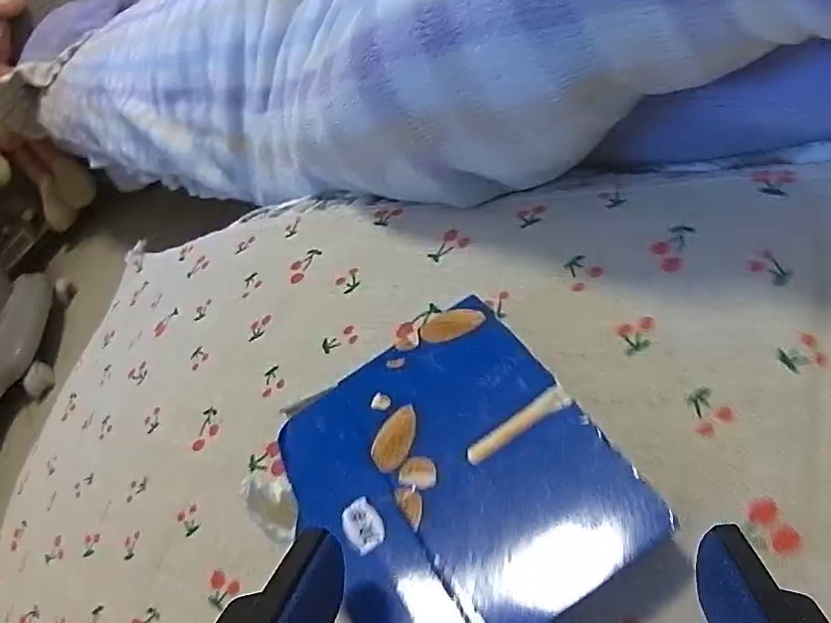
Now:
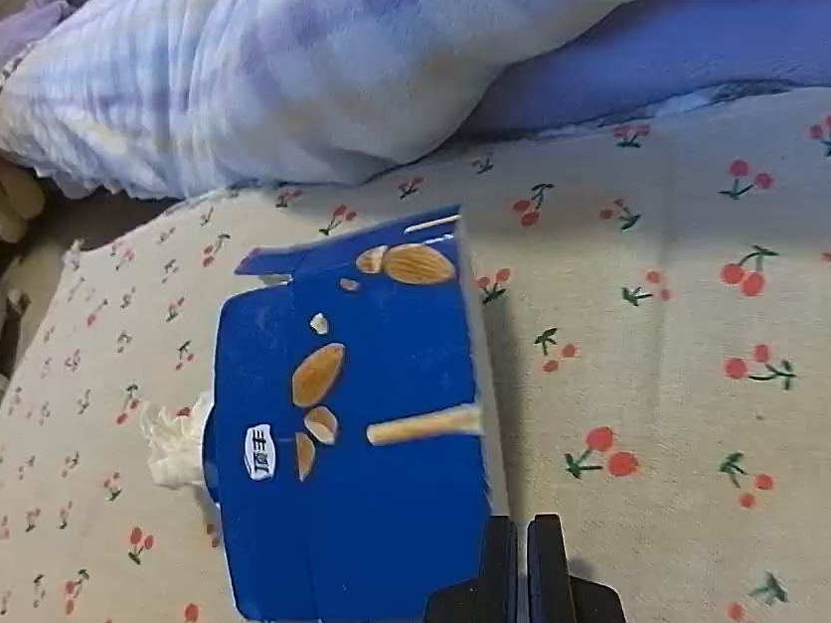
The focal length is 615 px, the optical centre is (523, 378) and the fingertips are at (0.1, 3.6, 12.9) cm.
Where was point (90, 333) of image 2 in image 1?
[159, 344]
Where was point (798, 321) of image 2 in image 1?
out of view
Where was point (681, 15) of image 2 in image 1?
out of view
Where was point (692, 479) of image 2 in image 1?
out of view
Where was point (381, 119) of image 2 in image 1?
[512, 142]
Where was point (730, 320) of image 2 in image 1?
out of view
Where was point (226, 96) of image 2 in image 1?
[326, 101]
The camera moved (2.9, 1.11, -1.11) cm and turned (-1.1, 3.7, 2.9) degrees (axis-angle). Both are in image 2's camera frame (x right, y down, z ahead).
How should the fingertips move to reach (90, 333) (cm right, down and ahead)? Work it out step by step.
Match in image 1: (159, 344)
Lens distortion: too large to triangulate
Depth ≈ 25.4 cm
Right of the camera ≈ -21.8 cm
Down from the camera ≈ -2.3 cm
Offset = (right, down, depth) - fingertips = (-21.8, -2.3, 25.4) - (0.1, 3.6, 12.9) = (-21.9, -5.9, 12.5) cm
Would the fingertips close on that exact spot? no
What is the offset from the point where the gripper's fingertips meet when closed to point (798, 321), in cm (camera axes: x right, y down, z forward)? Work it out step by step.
Match in image 1: out of view, so can't triangulate
Depth ≈ 14.8 cm
Right of the camera ≈ 7.2 cm
Down from the camera ≈ -1.5 cm
Offset = (right, down, depth) - fingertips = (7.2, -1.5, 14.8) - (0.1, 3.6, 12.9) = (7.1, -5.1, 1.9) cm
Would the fingertips close on that exact spot? no
